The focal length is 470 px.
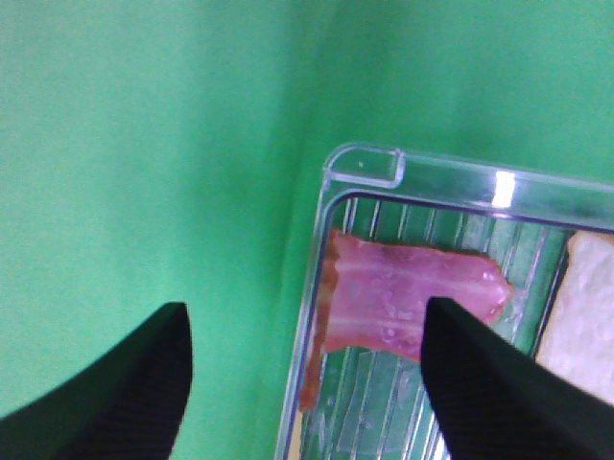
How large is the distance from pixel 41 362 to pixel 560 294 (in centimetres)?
20.5

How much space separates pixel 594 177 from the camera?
185 mm

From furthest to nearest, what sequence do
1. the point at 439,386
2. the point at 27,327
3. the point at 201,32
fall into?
the point at 27,327, the point at 201,32, the point at 439,386

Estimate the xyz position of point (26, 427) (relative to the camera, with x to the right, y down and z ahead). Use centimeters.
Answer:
(-3.9, 3.1, 6.7)

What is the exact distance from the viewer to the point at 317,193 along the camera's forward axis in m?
0.18

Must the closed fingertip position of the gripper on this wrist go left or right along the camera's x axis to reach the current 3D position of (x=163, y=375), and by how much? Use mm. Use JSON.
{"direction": "left", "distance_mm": 29}

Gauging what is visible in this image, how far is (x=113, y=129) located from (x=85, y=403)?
117 millimetres

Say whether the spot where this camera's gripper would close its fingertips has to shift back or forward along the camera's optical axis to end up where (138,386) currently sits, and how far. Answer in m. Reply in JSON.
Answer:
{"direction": "back", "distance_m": 0.035}

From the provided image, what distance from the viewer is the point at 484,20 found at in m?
0.17

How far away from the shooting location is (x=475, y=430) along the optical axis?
0.298 feet

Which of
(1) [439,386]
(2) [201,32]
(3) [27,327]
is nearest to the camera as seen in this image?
(1) [439,386]

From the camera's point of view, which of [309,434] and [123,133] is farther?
[309,434]

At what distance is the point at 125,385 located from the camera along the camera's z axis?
80 mm

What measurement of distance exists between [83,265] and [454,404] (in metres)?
0.14

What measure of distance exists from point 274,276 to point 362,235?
0.04 meters

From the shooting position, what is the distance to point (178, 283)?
0.606 ft

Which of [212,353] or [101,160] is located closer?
[101,160]

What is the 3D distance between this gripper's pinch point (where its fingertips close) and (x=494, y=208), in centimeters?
6.5

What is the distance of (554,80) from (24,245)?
0.20m

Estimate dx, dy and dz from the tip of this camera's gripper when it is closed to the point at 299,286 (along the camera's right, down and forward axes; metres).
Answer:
(-0.002, -0.001, 0.069)

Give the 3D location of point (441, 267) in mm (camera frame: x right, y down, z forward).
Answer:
(53, 23, 186)

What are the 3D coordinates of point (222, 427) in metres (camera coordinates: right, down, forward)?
(-0.035, 0.092, 0.201)

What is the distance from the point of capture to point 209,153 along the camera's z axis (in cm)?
17.4

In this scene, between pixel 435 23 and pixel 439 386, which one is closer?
pixel 439 386

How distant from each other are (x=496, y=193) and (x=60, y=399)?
116 millimetres

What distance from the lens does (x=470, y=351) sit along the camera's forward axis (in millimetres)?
92

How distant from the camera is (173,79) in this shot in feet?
0.55
